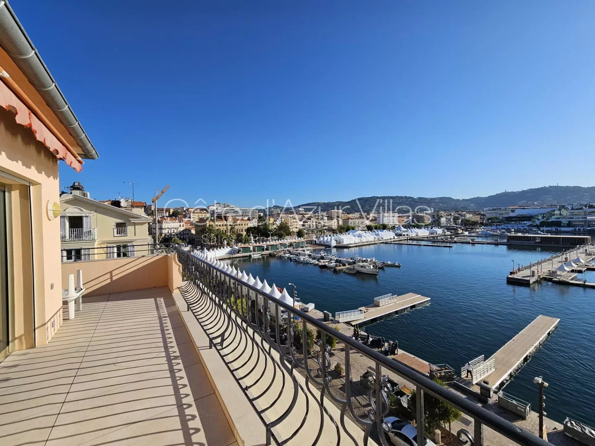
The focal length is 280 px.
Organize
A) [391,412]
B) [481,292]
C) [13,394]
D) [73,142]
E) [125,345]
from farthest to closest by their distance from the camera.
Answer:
[481,292]
[391,412]
[73,142]
[125,345]
[13,394]

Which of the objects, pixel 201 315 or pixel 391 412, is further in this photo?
pixel 391 412

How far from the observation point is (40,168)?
12.4 ft

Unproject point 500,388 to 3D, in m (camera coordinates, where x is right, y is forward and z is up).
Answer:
(10.19, 13.85, -8.35)

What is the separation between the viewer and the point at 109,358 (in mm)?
3314

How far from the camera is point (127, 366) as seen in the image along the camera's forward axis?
3109 millimetres

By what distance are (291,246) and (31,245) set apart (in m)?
75.6

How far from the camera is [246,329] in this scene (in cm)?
273

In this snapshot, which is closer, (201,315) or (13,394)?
(13,394)

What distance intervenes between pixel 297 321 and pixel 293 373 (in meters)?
1.34

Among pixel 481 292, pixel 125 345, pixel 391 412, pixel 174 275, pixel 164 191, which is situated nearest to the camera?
pixel 125 345

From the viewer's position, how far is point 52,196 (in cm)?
425

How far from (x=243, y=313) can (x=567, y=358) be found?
908 inches

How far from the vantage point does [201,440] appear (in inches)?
79.8

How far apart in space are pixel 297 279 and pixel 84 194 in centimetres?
2701

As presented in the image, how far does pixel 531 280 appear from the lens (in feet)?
112

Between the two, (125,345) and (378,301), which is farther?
(378,301)

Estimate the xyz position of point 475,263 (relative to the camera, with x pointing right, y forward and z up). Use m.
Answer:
(31.54, 48.66, -7.10)

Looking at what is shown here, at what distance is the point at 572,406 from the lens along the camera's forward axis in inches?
504

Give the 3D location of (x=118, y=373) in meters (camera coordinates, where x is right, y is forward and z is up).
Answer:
(-1.93, 2.98, -1.63)

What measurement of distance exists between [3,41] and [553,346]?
26494 millimetres

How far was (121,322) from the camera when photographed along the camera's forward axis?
4469 mm

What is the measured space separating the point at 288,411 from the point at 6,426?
2401 mm
